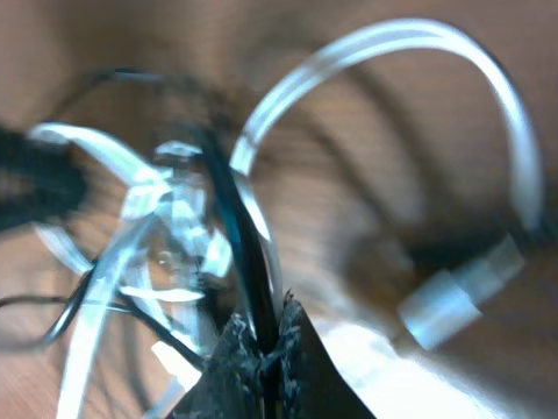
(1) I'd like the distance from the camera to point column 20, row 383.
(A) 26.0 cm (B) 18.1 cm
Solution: A
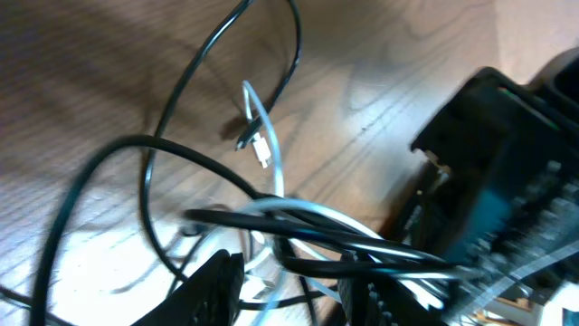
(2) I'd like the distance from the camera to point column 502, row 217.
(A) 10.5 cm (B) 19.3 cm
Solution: A
